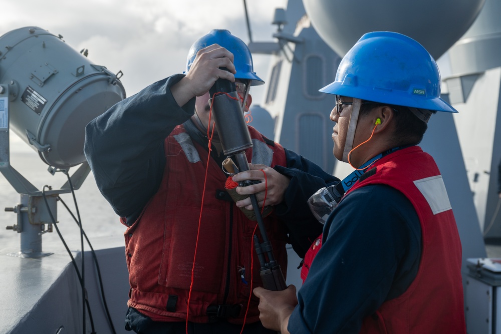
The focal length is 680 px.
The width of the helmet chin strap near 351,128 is 0.02 m.
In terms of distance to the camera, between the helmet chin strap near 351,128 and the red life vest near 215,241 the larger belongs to the red life vest.
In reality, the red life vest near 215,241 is 0.56 m wide.
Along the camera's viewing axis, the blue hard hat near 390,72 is 1.59 m out.
